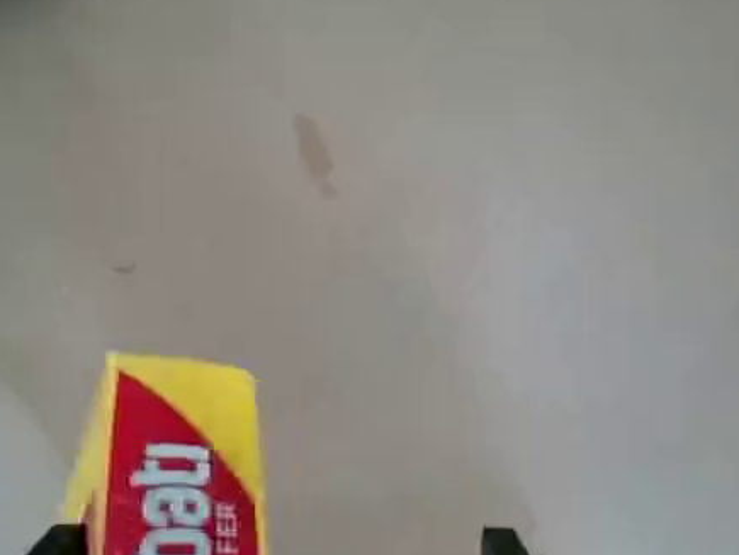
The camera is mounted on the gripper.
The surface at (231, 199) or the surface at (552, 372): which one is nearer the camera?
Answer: The surface at (231, 199)
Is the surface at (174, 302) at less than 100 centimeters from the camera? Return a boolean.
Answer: True
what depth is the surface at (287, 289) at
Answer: 60.8 centimeters
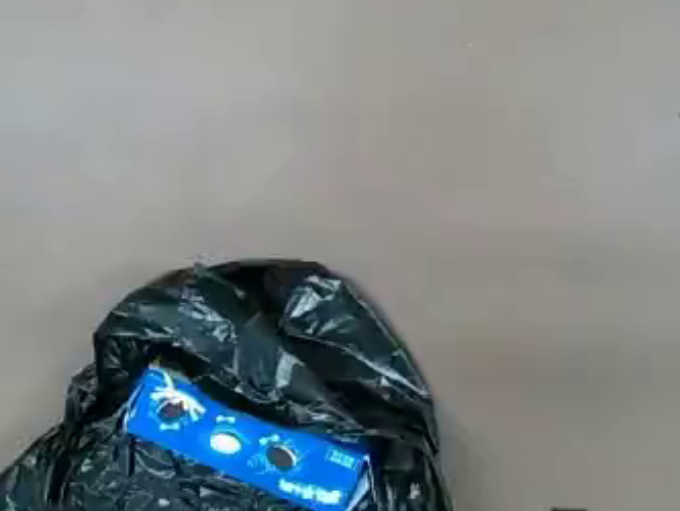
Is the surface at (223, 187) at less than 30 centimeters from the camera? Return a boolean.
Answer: False
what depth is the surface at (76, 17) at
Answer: 60.6 centimeters
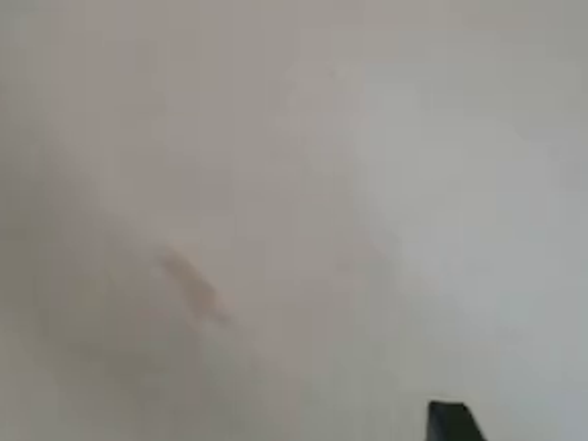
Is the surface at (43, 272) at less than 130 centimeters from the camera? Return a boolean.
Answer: True
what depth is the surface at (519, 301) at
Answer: 63.1 centimeters
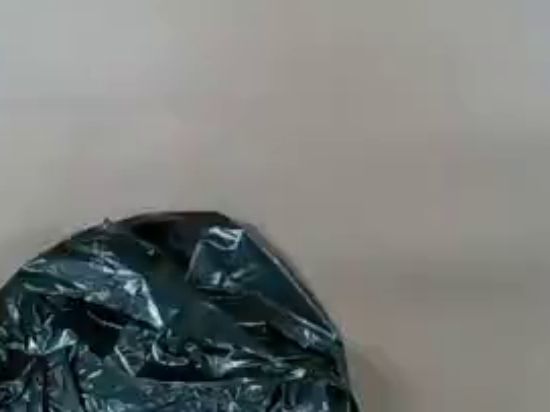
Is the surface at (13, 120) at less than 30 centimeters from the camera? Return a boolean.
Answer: False
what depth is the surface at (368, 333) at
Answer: 63.2 centimeters
